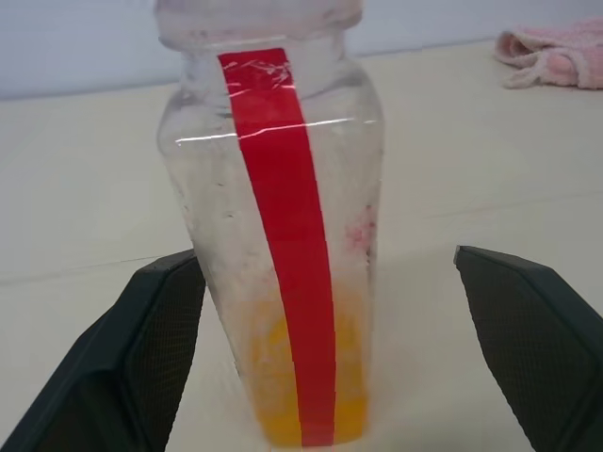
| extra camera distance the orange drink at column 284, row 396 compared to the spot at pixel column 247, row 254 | 3.3 centimeters |
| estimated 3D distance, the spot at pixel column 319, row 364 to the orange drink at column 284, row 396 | 2.0 centimeters |
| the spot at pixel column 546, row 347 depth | 6.6 centimeters |
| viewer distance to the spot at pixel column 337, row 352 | 9.7 centimeters |
